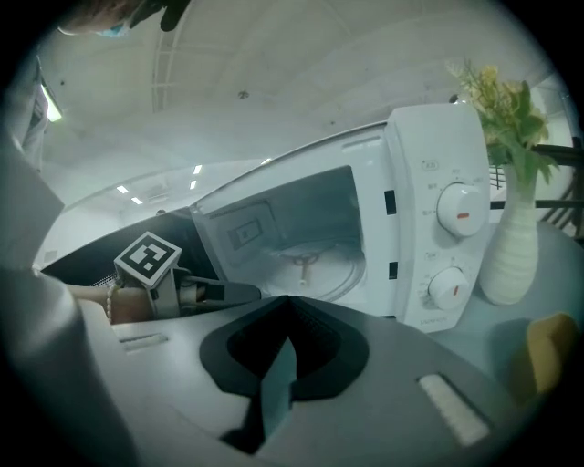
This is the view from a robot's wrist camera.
<question>What distance separates the point at (218,302) from the point at (309,220)? Report lengths in inches.</question>
<answer>13.9</answer>
<question>Answer this for the image: the point at (218,302) closer to the camera than the point at (286,301)?</question>
<answer>no</answer>
<question>How far does the point at (309,220) lie from the point of view of this shot? Report lengths in inches.</question>
<answer>17.4</answer>
<question>Depth difference? the point at (307,271) vs. the point at (402,186). Report lengths in inches.</question>
<answer>7.6</answer>
